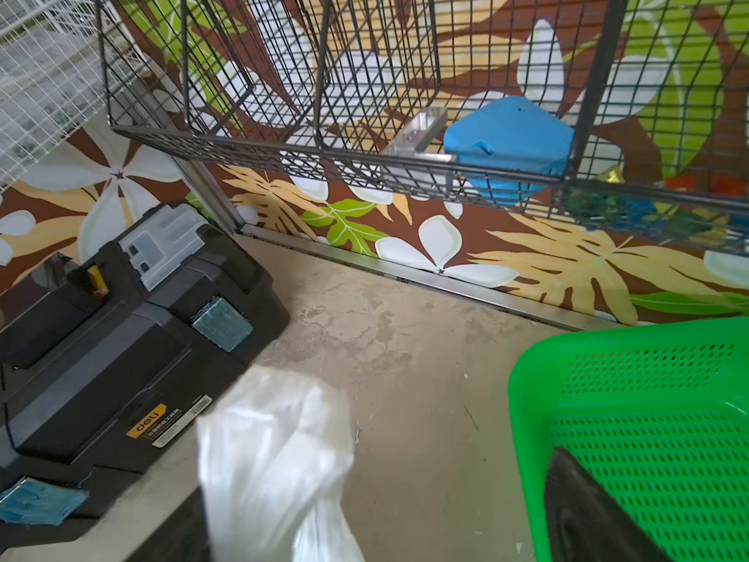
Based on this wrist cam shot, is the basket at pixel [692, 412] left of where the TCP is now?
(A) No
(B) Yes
(A)

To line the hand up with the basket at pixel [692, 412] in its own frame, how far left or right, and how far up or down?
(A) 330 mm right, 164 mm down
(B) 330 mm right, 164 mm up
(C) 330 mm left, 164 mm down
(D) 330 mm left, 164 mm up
(A)

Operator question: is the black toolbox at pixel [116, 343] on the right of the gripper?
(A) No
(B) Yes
(A)

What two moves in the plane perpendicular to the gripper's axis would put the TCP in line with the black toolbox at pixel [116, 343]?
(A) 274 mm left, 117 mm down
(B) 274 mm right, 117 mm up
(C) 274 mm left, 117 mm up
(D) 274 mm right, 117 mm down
(A)

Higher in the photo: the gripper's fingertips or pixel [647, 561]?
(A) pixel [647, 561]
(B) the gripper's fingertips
(B)

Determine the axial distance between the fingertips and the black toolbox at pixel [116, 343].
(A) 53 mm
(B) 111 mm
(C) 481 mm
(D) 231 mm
(D)

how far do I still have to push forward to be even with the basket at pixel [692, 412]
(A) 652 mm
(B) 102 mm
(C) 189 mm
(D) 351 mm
(C)

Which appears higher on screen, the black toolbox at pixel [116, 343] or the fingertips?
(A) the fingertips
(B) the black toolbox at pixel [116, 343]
(B)

